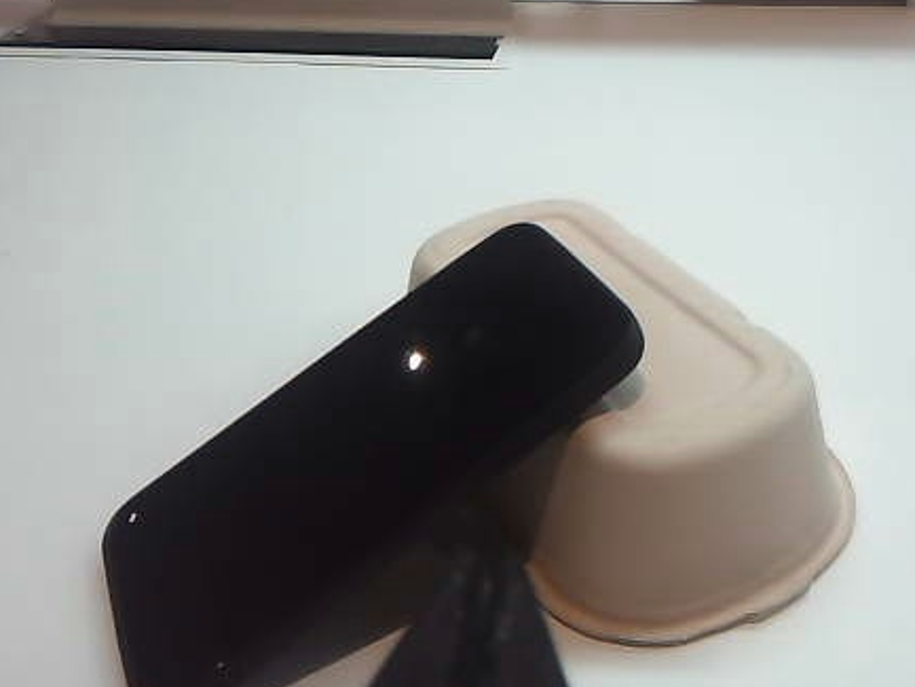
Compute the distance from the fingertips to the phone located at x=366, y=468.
18.5cm.

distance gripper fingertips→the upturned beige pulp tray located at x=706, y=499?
17.8cm.

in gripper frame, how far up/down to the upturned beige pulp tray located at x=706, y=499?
Down 12.2cm.

